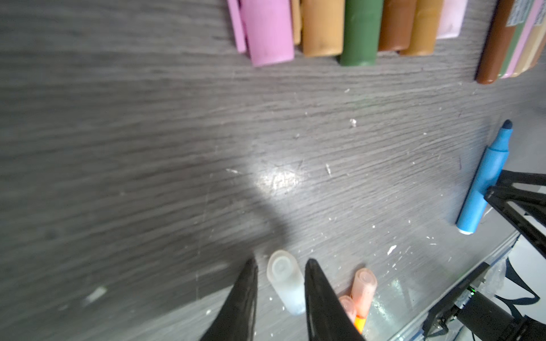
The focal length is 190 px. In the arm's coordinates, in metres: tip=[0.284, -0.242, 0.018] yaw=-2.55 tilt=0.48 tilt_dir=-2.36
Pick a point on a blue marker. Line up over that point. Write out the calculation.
Blue marker: pixel (495, 155)
Where the gripper would land: (277, 271)
Offset right in the picture ≈ 0.225 m
Offset up in the picture ≈ 0.022 m
Picture right, in the arm's axes = (cos(yaw), sin(yaw)) = (cos(-2.55), sin(-2.55)) = (-0.830, -0.558)
Picture up, in the arm's axes = (-sin(yaw), cos(yaw)) = (0.558, -0.830)
Move = offset right * picture right + offset up * picture up = 0.225 * (-0.830, -0.558) + 0.022 * (0.558, -0.830) = (-0.174, -0.144) m
New position = tip + move = (0.284, -0.242) + (-0.174, -0.144) = (0.110, -0.386) m
Length of the move = sqrt((-0.174)^2 + (-0.144)^2) = 0.226 m
Lined up before moving (within 0.02 m)? 0.226 >= 0.02, so no
